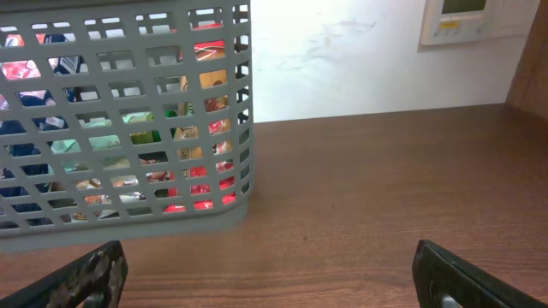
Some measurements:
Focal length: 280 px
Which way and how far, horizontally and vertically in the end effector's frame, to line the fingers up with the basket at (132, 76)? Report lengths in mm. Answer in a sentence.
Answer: Aligning the claw with the basket at (132, 76) in the gripper's own frame takes 113 mm to the left and 35 mm up.
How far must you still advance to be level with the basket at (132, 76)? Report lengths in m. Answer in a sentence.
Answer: Moving straight along its axis, the tool tip reaches the level of the basket at (132, 76) after 0.155 m.
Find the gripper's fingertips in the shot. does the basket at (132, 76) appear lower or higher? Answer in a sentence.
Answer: In the shot, the basket at (132, 76) appears higher than the gripper's fingertips.
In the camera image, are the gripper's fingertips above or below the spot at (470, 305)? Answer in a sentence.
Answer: In the camera image, the gripper's fingertips are above the spot at (470, 305).
